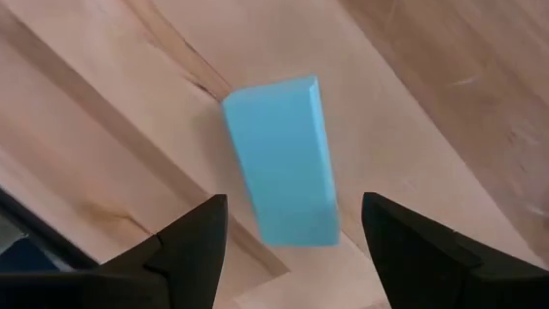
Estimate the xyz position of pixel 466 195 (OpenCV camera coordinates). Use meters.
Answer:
(0.070, 0.015, 0.115)

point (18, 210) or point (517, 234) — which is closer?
point (517, 234)

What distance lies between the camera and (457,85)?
9.8 cm

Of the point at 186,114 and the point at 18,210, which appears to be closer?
the point at 186,114

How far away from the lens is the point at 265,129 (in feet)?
0.337

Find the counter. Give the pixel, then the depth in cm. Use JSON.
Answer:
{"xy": [419, 84], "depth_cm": 10.0}

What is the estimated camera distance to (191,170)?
0.136 meters

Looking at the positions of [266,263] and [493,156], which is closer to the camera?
[493,156]

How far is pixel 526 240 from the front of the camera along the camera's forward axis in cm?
11.9

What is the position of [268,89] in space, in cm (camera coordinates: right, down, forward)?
(-0.2, -2.1, 10.2)

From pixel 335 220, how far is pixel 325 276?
0.048 meters

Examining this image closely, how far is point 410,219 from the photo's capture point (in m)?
0.083

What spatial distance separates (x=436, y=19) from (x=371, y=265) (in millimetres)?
102

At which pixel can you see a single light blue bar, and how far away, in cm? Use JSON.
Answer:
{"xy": [282, 161], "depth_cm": 10.7}

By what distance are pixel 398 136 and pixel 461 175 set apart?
0.027 m

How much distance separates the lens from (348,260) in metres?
0.142

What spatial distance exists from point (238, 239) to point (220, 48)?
0.087 metres

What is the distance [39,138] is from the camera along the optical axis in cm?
14.5

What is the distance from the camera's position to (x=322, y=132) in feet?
0.337
